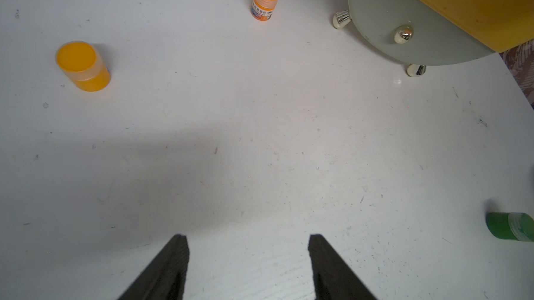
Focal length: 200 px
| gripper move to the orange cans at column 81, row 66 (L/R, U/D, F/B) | 15.2 cm to the left, then 5.4 cm up, then 12.4 cm forward |
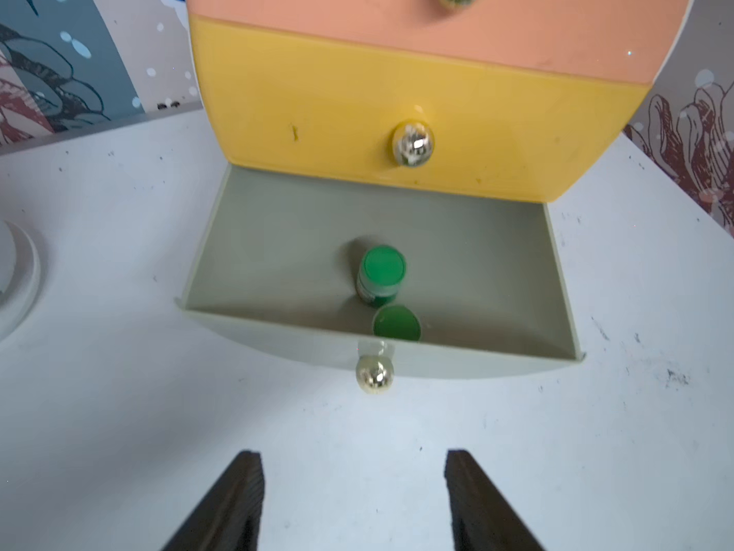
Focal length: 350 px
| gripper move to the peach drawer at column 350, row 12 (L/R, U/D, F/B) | 0.2 cm to the left, then 11.1 cm up, then 11.0 cm forward |
